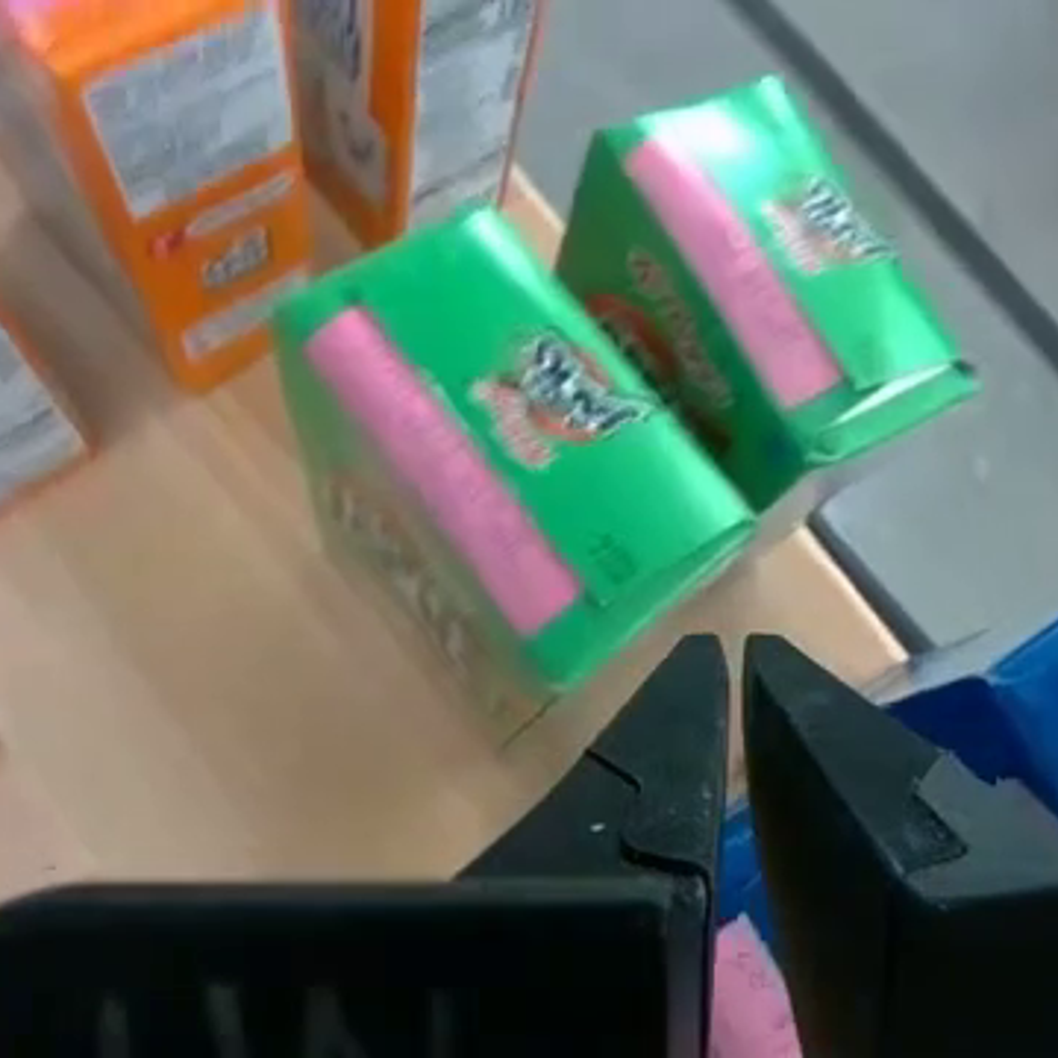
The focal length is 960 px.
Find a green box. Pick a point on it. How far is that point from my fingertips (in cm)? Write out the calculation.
Where the fingertips would meet: at (755, 684), depth ≈ 10.9 cm
Green box: at (521, 489), depth ≈ 13.9 cm
Forward = object depth - fingertip depth = 13.9 - 10.9 = 3.0 cm
Right of the fingertips ≈ -3.1 cm
Down from the fingertips ≈ -2.3 cm
Distance = sqrt(forward^2 + right^2 + down^2) = sqrt(3.0^2 + (-3.1)^2 + (-2.3)^2) = 4.9 cm
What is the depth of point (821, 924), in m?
0.075
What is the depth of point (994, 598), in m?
1.465
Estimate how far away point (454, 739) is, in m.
0.244
